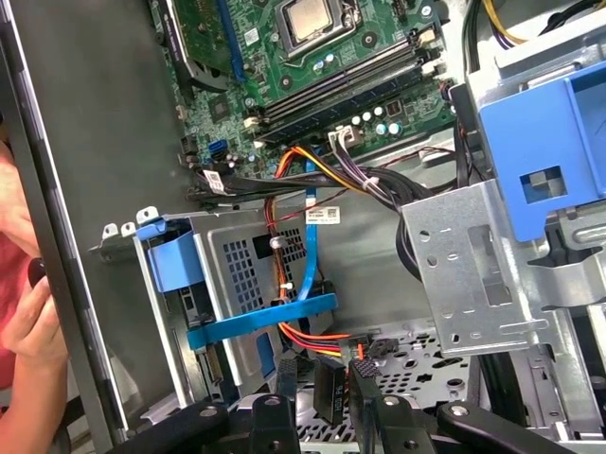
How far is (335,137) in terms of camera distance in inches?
11.00

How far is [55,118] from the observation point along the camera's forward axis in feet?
0.81

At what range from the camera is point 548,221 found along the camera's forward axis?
0.409 feet

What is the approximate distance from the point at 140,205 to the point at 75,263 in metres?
0.08

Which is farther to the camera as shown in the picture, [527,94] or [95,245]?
[95,245]

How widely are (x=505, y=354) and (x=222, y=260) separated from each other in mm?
153

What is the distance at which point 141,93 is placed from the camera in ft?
1.10

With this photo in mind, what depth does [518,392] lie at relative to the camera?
0.15m

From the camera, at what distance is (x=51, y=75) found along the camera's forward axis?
0.25 meters

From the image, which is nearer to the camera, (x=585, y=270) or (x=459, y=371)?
(x=585, y=270)

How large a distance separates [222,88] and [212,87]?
1.1 cm

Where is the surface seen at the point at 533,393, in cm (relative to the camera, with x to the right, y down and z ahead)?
(10.7, 7.5, 17.1)

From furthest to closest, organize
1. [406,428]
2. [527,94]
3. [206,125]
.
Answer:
[206,125], [527,94], [406,428]

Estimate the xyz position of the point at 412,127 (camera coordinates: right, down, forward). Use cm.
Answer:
(8.2, -7.8, 27.6)

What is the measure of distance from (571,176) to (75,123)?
0.950 feet

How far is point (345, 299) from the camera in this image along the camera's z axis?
336mm

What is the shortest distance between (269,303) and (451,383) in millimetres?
121

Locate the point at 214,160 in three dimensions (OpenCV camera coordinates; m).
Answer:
(-0.082, -0.068, 0.354)

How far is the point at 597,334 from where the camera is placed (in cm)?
12.0

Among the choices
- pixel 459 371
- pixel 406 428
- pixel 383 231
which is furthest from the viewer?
pixel 383 231

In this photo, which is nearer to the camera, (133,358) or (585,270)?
(585,270)

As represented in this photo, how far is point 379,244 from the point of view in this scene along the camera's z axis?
31.7cm
